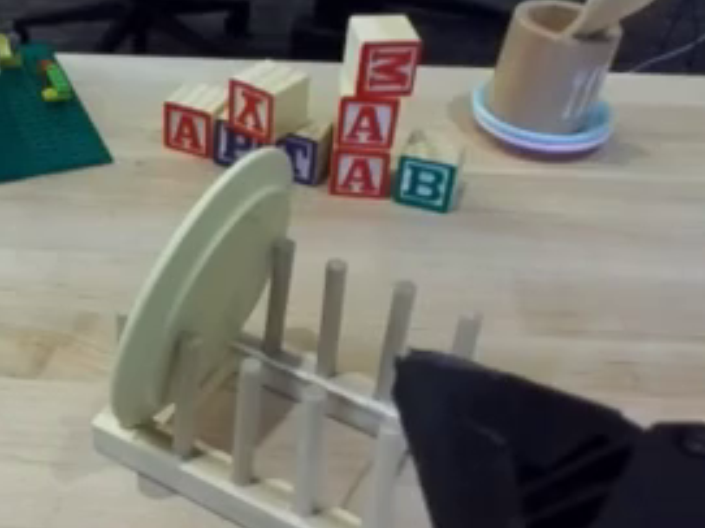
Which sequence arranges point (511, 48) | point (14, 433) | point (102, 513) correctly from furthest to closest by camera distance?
point (511, 48) → point (14, 433) → point (102, 513)

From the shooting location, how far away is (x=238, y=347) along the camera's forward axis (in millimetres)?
387

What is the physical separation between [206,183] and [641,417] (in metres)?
0.246

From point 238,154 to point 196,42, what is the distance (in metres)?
2.035

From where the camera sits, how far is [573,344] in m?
0.448

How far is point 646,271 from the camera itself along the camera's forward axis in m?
0.499

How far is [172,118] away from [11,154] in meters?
0.094

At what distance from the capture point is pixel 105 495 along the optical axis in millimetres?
345

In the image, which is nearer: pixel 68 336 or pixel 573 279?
pixel 68 336

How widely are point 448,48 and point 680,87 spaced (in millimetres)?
1953

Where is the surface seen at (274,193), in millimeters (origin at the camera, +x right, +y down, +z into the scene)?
(-27, -24, 331)

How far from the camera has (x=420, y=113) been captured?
611 mm

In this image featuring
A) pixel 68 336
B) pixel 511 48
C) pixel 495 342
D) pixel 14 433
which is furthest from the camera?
pixel 511 48

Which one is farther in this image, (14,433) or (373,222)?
(373,222)

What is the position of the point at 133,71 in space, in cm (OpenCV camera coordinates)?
(-14.3, -12.7, 61.6)

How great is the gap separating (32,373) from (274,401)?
0.104 metres

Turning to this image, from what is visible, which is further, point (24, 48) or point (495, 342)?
point (24, 48)

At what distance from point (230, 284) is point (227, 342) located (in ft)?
0.123

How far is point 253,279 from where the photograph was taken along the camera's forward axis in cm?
35.6

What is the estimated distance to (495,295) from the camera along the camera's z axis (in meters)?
0.470

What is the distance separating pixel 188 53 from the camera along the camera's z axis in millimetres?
2504

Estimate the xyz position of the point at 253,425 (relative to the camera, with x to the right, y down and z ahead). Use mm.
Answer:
(-34, 56, 329)

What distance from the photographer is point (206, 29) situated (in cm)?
259.9
